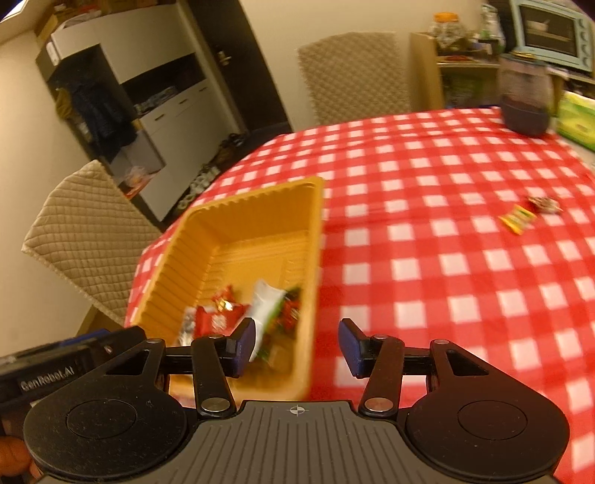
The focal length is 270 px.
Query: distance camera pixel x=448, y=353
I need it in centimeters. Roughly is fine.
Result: 8
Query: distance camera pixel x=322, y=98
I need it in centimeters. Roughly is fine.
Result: 106
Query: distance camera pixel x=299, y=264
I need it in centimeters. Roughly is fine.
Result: 34
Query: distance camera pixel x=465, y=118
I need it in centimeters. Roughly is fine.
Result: 47
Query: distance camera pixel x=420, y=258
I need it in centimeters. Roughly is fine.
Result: 29
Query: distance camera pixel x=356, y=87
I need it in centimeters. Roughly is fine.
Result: 100
